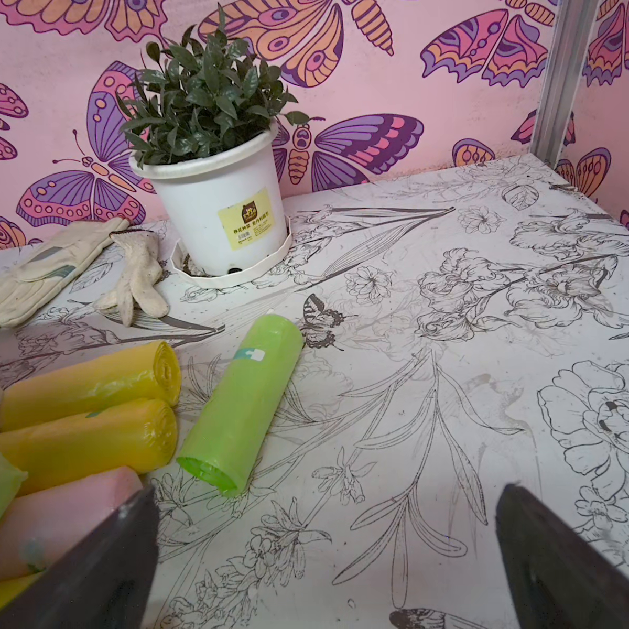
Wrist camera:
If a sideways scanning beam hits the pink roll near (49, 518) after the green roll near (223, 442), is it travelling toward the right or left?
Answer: Left
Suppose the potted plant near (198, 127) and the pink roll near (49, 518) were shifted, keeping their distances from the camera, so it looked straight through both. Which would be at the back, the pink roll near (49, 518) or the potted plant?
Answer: The potted plant
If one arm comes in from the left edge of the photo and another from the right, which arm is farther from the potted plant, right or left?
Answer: Right
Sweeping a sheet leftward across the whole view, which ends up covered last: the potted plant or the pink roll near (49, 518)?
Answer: The pink roll
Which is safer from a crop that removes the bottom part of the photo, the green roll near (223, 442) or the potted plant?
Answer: The potted plant
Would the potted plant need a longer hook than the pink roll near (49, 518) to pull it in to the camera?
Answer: Yes
